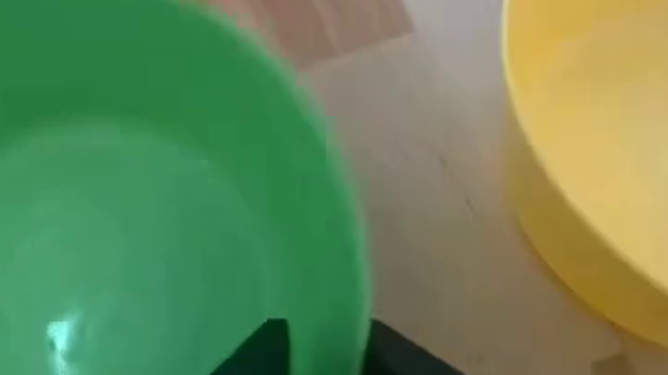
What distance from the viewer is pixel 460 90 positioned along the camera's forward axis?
0.171 metres

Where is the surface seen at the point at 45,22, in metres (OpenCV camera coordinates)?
(-0.058, -0.033, 0.118)

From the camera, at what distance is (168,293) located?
127mm

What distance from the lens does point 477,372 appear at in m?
0.137

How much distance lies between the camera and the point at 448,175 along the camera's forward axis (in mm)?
159

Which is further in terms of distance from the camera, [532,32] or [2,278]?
[532,32]

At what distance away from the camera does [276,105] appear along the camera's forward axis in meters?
0.114

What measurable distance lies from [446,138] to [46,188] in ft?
0.333

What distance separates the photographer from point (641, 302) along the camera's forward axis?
0.116 m

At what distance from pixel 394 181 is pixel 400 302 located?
0.033 meters

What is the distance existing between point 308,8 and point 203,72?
72 mm

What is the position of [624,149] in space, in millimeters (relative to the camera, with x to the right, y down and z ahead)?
(72, -9, 158)

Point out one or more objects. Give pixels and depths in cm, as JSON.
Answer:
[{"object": "green bowl", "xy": [30, 241], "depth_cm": 12.7}]

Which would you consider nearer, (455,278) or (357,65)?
(455,278)

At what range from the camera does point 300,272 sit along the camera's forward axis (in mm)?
120

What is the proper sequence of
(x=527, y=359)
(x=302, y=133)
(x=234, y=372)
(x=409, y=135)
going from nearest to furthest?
(x=234, y=372), (x=302, y=133), (x=527, y=359), (x=409, y=135)

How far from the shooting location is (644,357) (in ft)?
0.456

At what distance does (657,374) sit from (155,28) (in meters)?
0.132
